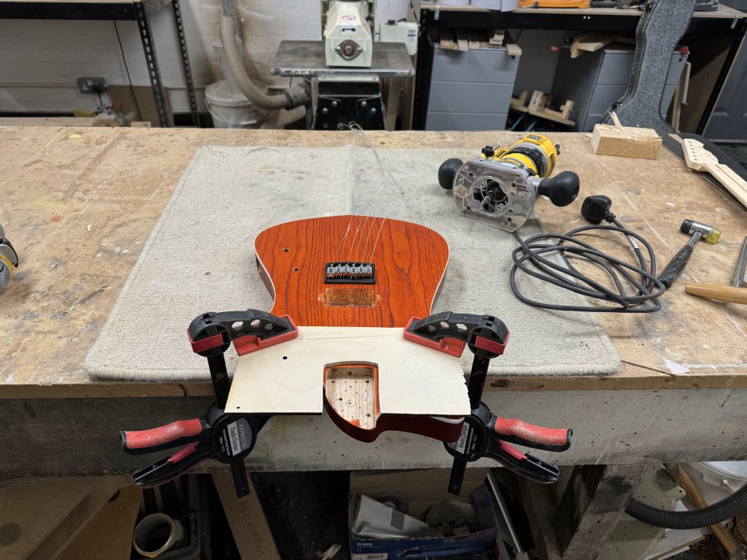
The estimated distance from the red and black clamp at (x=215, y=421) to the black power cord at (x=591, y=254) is 70.1 cm.
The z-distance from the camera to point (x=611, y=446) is 105.7 cm.
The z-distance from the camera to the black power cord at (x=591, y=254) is 111.0 cm.
